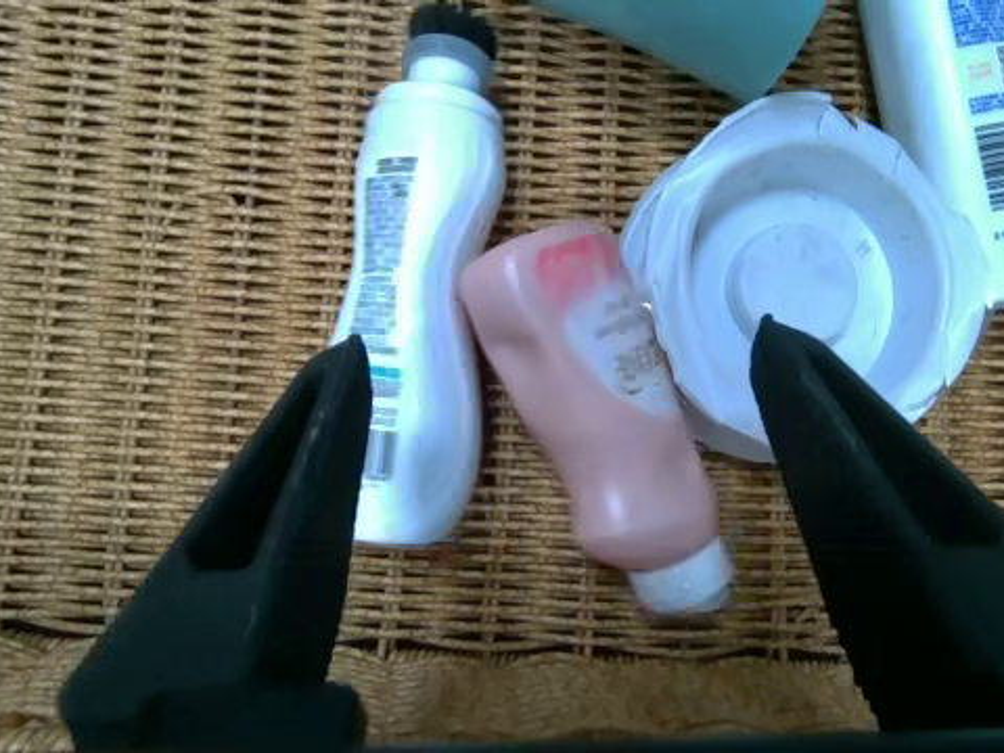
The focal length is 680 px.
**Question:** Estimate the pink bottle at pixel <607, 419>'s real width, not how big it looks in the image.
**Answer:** Approx. 1.5 in.

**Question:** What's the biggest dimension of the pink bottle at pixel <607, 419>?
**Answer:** Approx. 4.3 in.

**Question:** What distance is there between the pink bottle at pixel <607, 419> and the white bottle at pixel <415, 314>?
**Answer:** Approx. 2.2 in.

